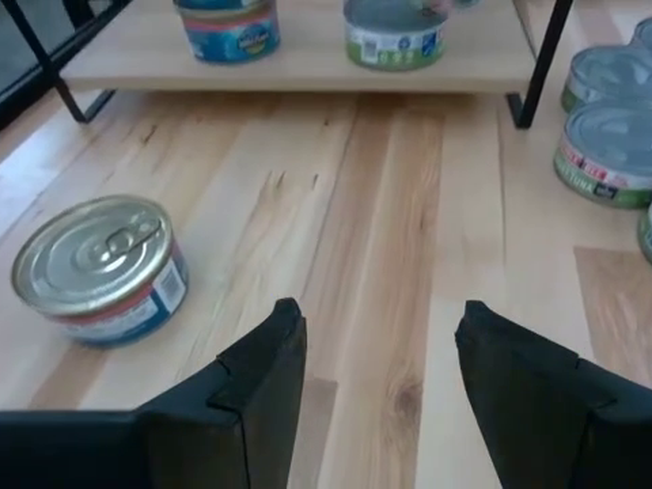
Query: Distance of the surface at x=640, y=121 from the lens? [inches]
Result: approximately 12.4 inches
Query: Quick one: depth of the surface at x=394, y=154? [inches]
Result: approximately 14.5 inches
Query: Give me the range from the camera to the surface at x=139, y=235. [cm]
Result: approximately 26.7 centimetres
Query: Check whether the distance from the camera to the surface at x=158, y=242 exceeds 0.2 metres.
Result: yep
